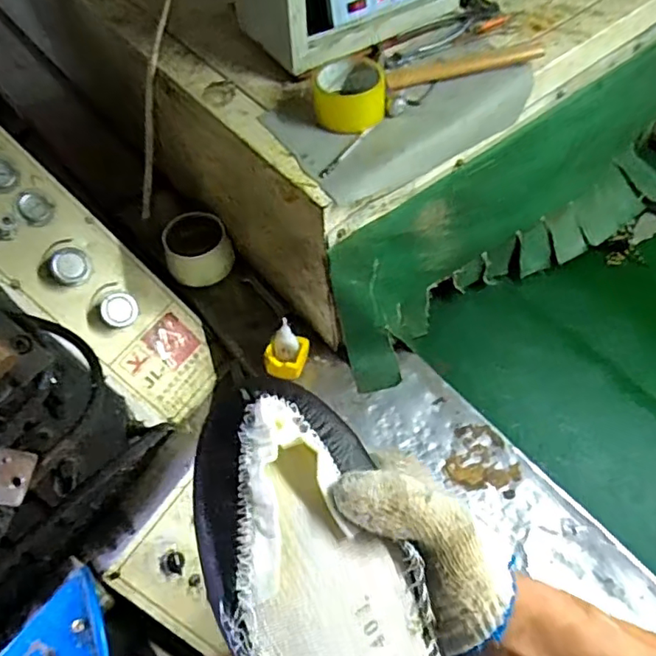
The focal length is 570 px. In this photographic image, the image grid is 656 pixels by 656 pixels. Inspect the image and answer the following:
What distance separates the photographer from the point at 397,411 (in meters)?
0.895

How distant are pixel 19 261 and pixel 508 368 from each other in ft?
2.706

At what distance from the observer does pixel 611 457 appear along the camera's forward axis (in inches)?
35.51

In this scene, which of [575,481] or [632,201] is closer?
[575,481]

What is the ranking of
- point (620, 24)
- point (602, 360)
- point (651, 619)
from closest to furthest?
1. point (651, 619)
2. point (620, 24)
3. point (602, 360)

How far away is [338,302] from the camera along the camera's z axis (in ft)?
2.759

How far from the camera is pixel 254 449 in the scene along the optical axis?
10.85 inches

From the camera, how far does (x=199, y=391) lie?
99.9cm

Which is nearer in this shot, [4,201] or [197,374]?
[4,201]

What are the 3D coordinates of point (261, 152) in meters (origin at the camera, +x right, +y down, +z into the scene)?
(-0.085, -0.224, 0.725)

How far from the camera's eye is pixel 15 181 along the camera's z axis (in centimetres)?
88.9

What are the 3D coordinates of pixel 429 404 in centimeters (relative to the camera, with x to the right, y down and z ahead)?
(16.1, 12.1, 89.9)

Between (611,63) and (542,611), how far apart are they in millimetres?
890

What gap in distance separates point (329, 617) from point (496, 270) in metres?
0.880

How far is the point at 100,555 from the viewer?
0.747m

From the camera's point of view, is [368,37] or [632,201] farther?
[632,201]

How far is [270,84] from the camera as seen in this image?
0.800m

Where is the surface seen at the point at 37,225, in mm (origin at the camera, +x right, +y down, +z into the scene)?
(-461, -162, 899)

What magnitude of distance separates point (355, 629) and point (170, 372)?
2.580 ft

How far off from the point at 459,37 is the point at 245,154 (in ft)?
1.201

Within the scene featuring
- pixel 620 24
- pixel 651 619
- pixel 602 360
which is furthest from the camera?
pixel 602 360

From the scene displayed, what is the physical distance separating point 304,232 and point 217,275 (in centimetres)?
32.5

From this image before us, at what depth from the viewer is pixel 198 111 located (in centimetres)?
80.3
